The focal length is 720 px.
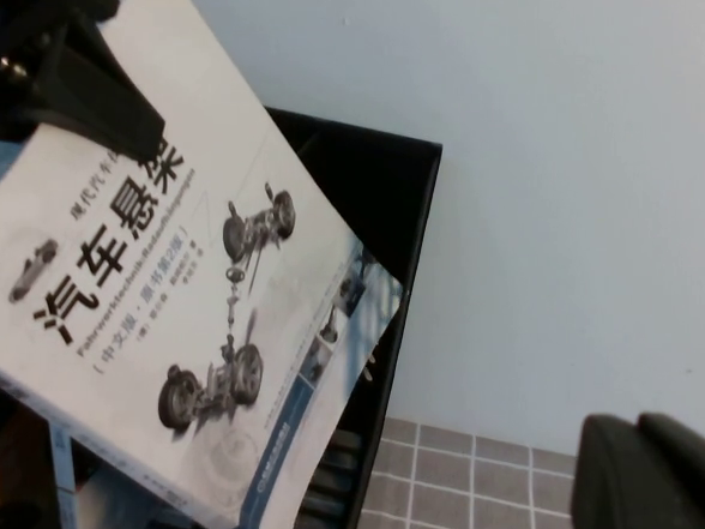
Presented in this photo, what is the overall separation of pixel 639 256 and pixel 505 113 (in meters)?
0.149

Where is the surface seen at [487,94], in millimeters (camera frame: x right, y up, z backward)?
(87, 110, -470)

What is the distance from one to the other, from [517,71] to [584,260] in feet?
0.503

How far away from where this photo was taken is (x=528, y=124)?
477 millimetres

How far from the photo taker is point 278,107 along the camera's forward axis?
495 mm

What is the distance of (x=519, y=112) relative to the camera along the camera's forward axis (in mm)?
473

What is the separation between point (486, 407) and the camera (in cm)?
62.4

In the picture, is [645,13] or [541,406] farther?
[541,406]

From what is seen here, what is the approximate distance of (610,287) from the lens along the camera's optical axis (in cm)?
53.9

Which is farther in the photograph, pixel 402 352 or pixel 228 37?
pixel 402 352

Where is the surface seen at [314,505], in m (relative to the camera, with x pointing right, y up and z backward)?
(-0.029, -0.185, -0.550)

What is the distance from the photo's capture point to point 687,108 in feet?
1.486

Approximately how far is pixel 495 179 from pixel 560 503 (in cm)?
27.7

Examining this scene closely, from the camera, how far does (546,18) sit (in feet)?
1.422

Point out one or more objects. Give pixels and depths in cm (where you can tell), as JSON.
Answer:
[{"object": "book", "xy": [179, 281]}, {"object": "stand", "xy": [381, 209], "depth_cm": 50.2}]

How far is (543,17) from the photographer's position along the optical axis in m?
0.433

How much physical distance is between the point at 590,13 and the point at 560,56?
30 mm

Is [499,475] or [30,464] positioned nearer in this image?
[30,464]
